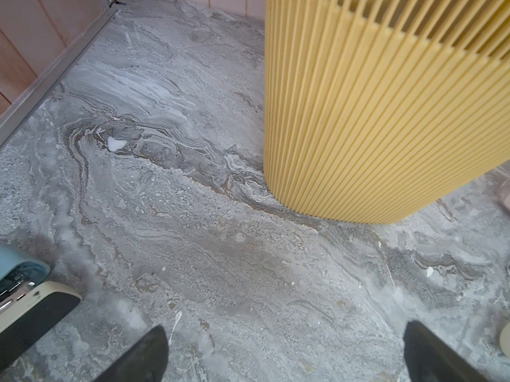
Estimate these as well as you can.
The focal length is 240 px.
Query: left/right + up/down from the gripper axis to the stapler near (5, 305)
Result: The sideways and vertical offset from the gripper's axis to the stapler near (5, 305) is 20.7 cm to the left and 5.8 cm down.
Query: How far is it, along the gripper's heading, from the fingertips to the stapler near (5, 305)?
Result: The forward offset of the stapler near (5, 305) from the gripper's fingertips along the tool axis is 6.8 cm.
